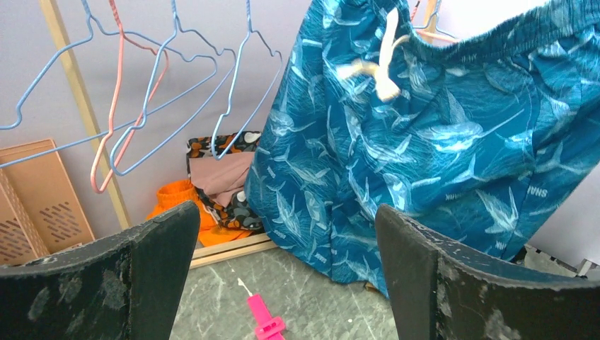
how much left or right till im lined up with the gathered elastic waistband at 557,19
I need it in centimeters. -> right by 23.8cm
tcp to the gathered elastic waistband at 557,19 along the approach axis, how far
I need it in centimeters. -> 20.1cm
